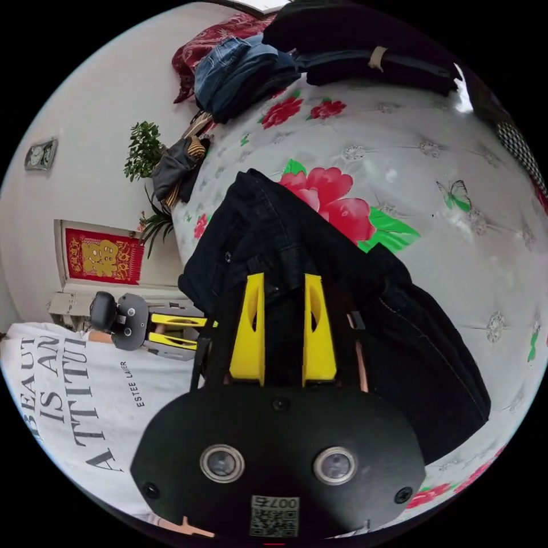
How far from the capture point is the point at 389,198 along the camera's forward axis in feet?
0.521

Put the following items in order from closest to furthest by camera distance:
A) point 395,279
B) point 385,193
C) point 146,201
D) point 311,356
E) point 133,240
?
1. point 311,356
2. point 395,279
3. point 385,193
4. point 146,201
5. point 133,240

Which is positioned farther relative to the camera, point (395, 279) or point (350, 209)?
point (350, 209)

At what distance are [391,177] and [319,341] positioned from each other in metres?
0.232

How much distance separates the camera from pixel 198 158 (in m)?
0.564

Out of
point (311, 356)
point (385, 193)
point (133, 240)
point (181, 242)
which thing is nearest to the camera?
point (311, 356)

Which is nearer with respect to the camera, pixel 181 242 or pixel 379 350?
pixel 379 350

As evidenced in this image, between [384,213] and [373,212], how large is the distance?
0.015m

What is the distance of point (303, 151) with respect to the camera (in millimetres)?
249

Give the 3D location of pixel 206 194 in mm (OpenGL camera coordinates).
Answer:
(-233, 292, -481)

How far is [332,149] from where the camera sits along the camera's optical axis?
0.695 ft

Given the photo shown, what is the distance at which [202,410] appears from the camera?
0.131 ft

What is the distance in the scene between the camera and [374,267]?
13.3 centimetres

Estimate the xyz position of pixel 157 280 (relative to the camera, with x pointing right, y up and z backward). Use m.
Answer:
(-1.762, -0.027, -2.049)

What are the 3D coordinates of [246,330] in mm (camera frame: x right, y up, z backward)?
(-14, -26, -77)

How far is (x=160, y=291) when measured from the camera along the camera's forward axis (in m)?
2.119

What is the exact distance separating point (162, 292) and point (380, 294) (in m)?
2.727

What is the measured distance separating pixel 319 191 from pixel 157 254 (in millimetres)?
2198

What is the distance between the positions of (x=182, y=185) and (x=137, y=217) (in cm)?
116.7

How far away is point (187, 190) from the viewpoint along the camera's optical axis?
583mm

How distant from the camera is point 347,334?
72 mm

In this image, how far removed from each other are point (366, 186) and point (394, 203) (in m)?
0.046
